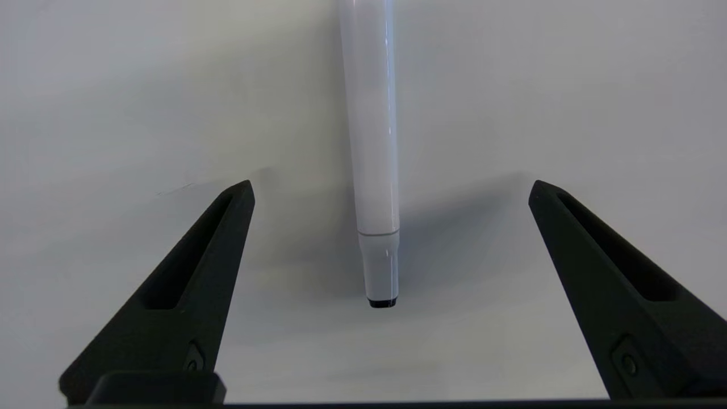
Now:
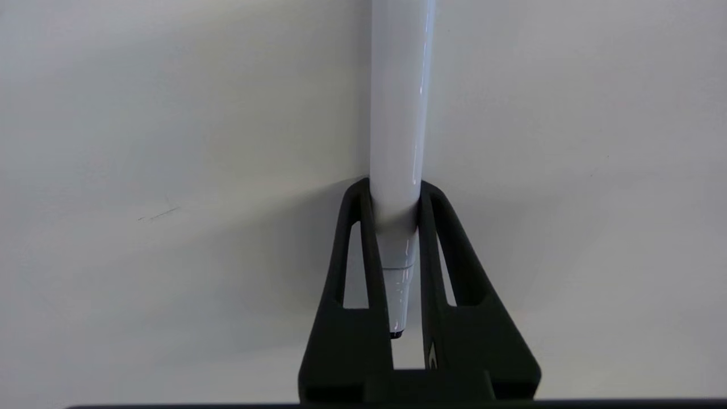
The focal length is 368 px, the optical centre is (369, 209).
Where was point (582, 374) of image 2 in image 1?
[569, 352]
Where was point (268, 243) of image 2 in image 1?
[275, 217]
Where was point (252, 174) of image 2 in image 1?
[262, 151]
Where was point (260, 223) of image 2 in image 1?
[269, 198]
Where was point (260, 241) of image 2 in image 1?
[268, 215]
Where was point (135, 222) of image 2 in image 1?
[155, 197]
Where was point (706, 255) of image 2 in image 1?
[677, 231]
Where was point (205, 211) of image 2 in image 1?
[218, 186]
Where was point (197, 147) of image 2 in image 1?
[214, 126]
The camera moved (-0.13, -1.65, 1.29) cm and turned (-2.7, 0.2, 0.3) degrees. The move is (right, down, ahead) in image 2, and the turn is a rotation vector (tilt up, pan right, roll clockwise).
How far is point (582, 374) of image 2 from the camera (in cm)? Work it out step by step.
In image 1: (569, 352)
Lens distortion: small
Without the rotation = (569, 352) rotated by (2.7, -0.2, -0.3) degrees = (565, 331)
Shift in y = 331 − 374 = -43 px
Pixels from centre = 331 − 209 = 122 px
Depth = (focal length × move down − pixels from centre × move ahead) / shift = (368 × (-1.65) − 122 × 1.29) / (-43) = (-607.2 − 157.38) / (-43) = -764.58 / (-43) = 17.8 cm
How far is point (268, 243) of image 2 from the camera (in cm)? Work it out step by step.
In image 1: (275, 217)
Lens distortion: small
Without the rotation = (275, 217) rotated by (2.7, -0.2, -0.3) degrees = (274, 200)
Shift in y = 200 − 243 = -43 px
Pixels from centre = 200 − 209 = -9 px
Depth = (focal length × move down − pixels from centre × move ahead) / shift = (368 × (-1.65) − (-9) × 1.29) / (-43) = (-607.2 − (-11.61)) / (-43) = -595.59 / (-43) = 13.9 cm
